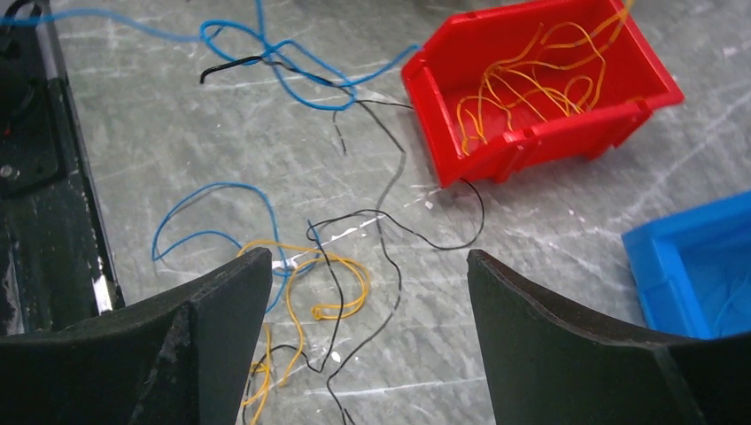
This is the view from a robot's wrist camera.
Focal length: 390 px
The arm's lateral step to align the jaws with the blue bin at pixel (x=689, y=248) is 0.246 m to the right.
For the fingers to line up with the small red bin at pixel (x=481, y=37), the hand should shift 0.087 m to the right.
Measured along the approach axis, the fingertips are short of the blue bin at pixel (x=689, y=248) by 0.089 m.
